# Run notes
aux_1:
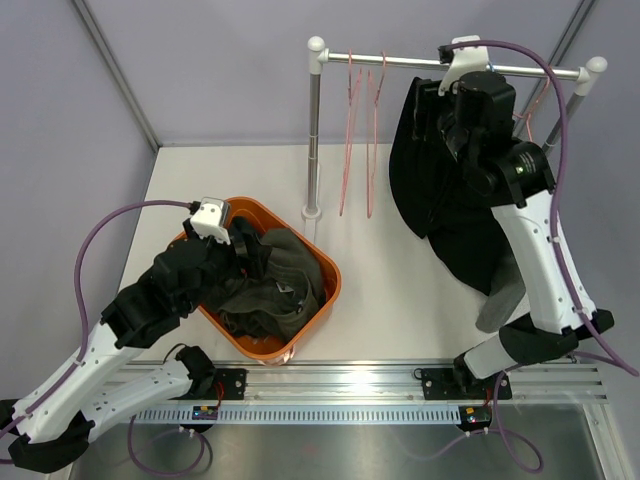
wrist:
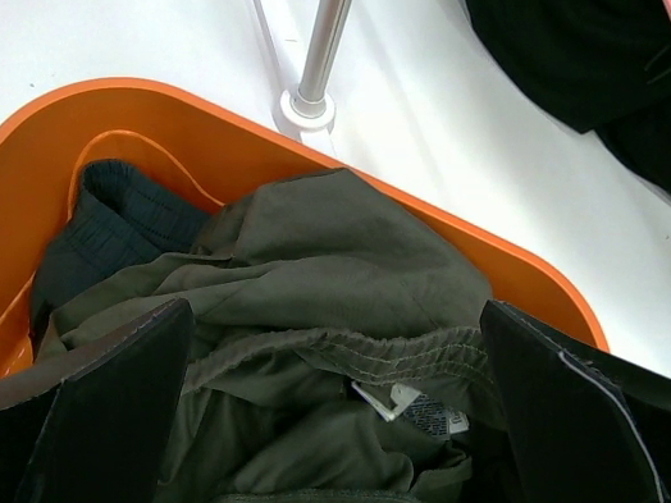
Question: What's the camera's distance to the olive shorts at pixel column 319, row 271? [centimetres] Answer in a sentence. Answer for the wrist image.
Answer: From where the picture was taken, the olive shorts at pixel column 319, row 271 are about 27.6 centimeters away.

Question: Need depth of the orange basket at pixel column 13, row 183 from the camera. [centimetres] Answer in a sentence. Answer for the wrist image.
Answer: The range from the camera to the orange basket at pixel column 13, row 183 is 29.7 centimeters.

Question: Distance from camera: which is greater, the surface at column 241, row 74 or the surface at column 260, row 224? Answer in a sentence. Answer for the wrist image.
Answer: Of the surface at column 241, row 74 and the surface at column 260, row 224, the one farther from the camera is the surface at column 241, row 74.

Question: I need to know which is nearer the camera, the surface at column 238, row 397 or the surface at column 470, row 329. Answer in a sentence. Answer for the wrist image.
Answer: Looking at the surface at column 238, row 397 and the surface at column 470, row 329, the camera sits closer to the surface at column 470, row 329.

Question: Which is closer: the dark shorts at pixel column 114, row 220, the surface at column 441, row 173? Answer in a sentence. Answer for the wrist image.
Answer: Of the dark shorts at pixel column 114, row 220 and the surface at column 441, row 173, the camera is closer to the dark shorts at pixel column 114, row 220.

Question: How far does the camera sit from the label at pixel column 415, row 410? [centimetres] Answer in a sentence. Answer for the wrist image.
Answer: Looking through the camera, the label at pixel column 415, row 410 is about 30.4 centimeters away.

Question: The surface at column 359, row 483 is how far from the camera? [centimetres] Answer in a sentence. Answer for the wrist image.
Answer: The surface at column 359, row 483 has a depth from the camera of 26.9 centimeters.

